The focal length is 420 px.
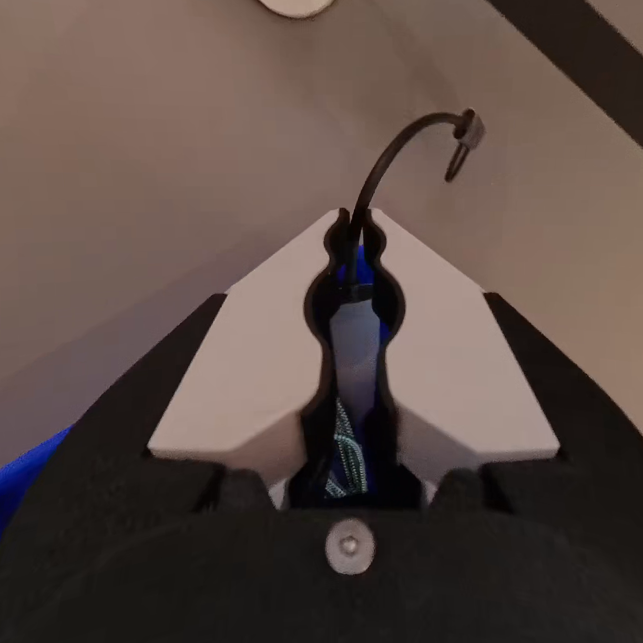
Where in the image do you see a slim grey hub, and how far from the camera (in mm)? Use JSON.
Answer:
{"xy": [356, 344], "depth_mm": 279}

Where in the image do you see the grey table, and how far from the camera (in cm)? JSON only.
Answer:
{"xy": [70, 131], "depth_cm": 26.5}

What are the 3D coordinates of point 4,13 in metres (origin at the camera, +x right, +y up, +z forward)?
(-0.196, 0.195, 0.253)

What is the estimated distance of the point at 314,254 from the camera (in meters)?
0.106

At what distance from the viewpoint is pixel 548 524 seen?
58 millimetres

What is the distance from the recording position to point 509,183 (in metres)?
0.261

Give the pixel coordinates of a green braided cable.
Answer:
(347, 459)

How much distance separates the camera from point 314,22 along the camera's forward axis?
9.74 inches

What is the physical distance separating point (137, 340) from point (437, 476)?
25.1 centimetres

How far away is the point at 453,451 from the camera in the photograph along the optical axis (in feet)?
0.221

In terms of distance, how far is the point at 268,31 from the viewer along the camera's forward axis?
0.250 m

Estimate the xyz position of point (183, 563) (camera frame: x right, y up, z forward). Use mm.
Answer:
(-15, -26, 55)

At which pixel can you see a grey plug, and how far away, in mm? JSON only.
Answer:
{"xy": [469, 135], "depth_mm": 247}

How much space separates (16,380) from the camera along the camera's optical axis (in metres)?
0.291

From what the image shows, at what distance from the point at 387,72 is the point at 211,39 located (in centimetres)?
11.5

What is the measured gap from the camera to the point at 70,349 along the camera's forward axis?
0.944 feet
